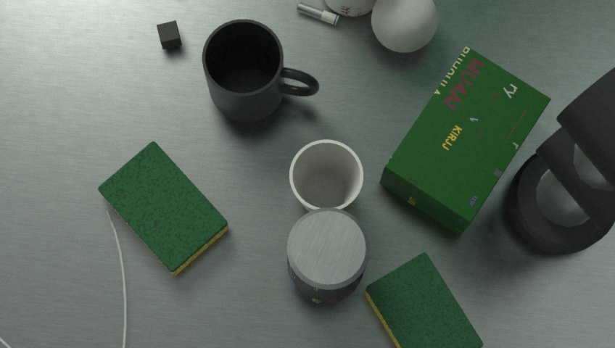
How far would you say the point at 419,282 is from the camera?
105.5 cm

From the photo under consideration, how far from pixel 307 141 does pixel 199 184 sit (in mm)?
118

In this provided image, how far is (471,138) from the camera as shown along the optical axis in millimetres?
1053

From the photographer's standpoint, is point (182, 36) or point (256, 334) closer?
point (256, 334)

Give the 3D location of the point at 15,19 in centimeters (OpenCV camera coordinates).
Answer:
(-30.1, -15.9, 115.1)

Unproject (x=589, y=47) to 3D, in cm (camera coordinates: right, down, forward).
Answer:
(29.0, -13.0, 114.8)

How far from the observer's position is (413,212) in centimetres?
110.6

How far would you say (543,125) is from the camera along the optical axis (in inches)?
44.42

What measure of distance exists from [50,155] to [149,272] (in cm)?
15.6

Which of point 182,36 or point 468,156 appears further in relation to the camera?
point 182,36

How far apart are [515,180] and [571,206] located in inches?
3.77

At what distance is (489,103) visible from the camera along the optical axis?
1.061 m

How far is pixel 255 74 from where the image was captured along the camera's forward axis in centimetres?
113.4

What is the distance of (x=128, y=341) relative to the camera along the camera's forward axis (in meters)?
1.074

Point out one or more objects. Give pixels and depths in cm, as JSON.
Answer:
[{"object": "battery", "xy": [318, 13], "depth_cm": 114.4}, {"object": "can", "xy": [327, 254], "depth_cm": 98.4}]

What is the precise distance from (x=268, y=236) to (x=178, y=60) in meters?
0.206

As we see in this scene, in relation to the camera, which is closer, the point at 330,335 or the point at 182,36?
the point at 330,335

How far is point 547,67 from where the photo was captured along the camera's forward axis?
1.143m
